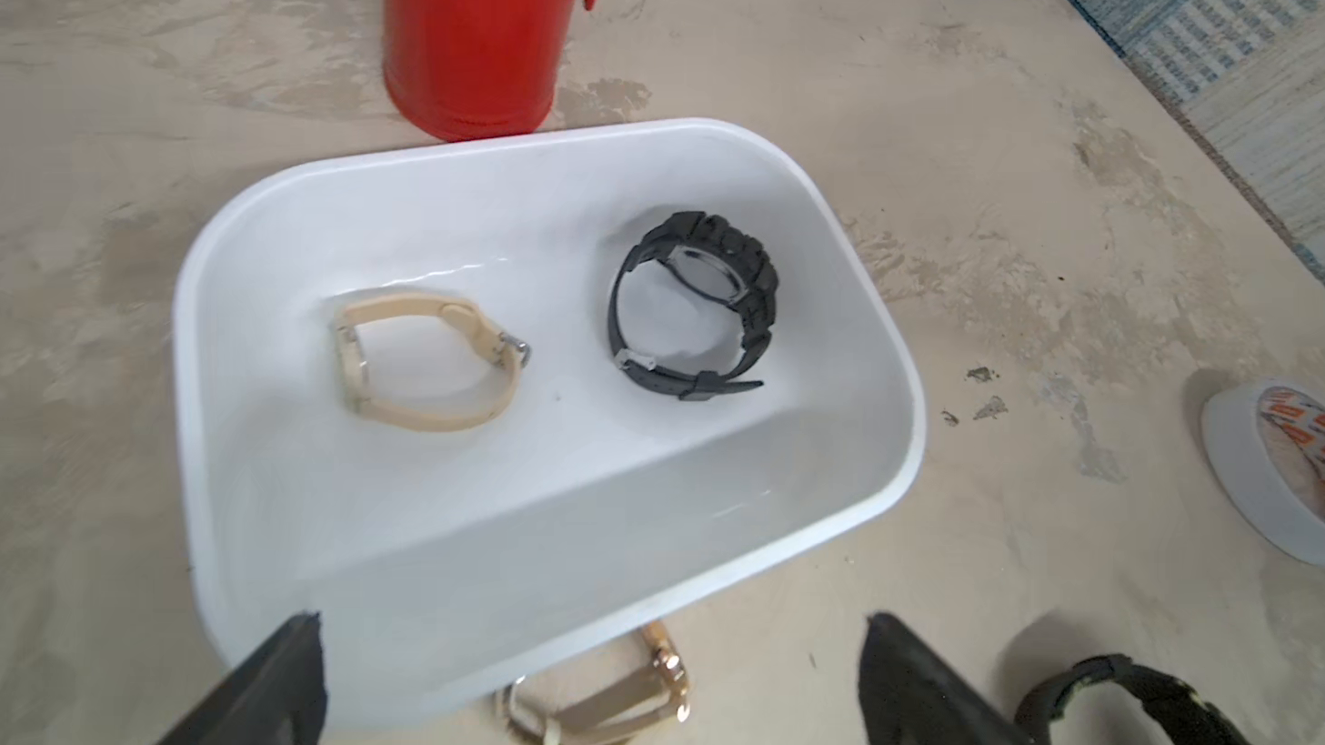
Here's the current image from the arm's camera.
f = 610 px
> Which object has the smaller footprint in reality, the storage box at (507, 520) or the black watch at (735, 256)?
The black watch.
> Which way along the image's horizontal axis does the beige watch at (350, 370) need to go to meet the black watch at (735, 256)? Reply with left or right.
Right.
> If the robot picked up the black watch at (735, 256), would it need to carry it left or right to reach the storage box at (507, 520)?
Left.
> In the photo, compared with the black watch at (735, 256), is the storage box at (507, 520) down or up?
Down.
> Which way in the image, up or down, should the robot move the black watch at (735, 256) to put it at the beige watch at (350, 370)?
Down.
